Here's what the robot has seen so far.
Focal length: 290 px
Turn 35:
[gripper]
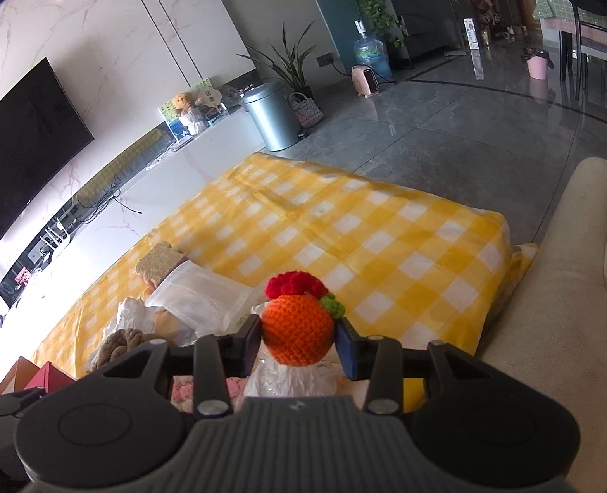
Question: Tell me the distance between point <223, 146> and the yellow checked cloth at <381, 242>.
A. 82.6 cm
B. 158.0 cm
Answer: B

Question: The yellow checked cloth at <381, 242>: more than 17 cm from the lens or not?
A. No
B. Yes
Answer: B

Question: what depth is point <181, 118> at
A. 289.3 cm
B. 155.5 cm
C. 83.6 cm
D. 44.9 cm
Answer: B

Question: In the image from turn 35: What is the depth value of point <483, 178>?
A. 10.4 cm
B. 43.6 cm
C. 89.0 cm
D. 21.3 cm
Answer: C

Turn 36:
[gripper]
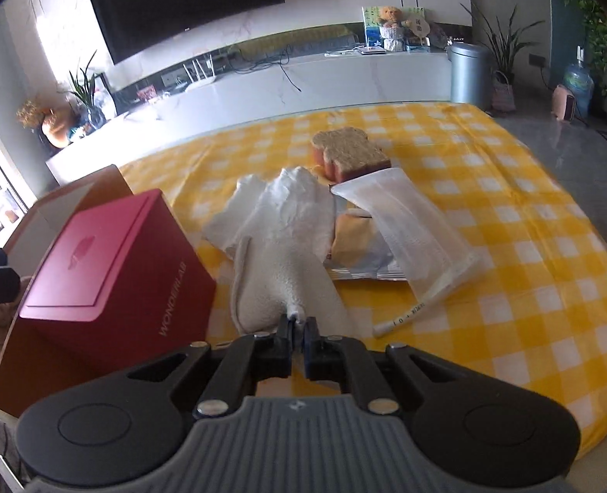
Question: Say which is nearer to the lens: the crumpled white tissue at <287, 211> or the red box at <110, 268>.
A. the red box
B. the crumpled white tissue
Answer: A

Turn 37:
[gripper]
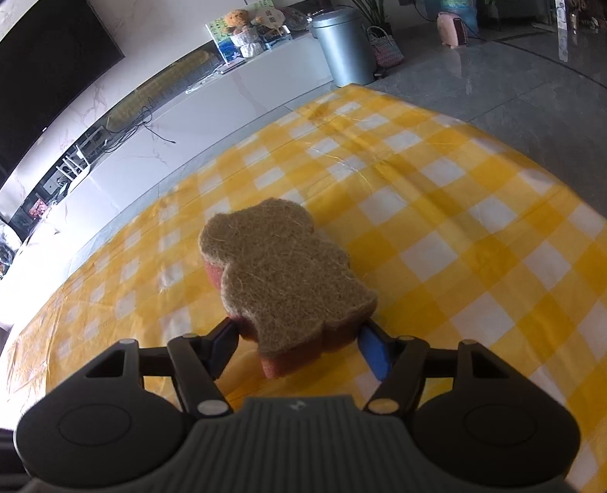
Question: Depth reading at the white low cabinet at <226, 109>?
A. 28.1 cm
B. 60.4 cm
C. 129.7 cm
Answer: C

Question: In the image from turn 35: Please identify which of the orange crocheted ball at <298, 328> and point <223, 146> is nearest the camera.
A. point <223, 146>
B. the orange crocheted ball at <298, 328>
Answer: B

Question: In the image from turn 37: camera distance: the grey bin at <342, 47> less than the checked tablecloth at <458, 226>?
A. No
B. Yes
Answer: A

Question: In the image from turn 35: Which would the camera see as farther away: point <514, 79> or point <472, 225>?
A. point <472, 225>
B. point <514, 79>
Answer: B

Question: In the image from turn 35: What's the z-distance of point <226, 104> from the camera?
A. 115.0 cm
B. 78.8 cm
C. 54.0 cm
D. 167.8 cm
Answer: D

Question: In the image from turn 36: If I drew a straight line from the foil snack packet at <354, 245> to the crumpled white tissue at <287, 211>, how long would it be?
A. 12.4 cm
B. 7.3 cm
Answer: B

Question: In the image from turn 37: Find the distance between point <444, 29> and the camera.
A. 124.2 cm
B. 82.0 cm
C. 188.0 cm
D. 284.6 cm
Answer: A

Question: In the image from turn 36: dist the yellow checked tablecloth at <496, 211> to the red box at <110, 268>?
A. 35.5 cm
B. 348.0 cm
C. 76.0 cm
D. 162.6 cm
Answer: A

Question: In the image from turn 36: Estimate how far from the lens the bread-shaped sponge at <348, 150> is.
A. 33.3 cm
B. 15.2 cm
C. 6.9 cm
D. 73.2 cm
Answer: A

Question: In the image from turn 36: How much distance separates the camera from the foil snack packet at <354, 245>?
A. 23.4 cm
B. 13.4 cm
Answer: A

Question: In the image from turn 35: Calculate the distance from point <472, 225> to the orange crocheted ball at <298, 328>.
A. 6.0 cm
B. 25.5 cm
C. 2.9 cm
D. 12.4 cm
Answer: B

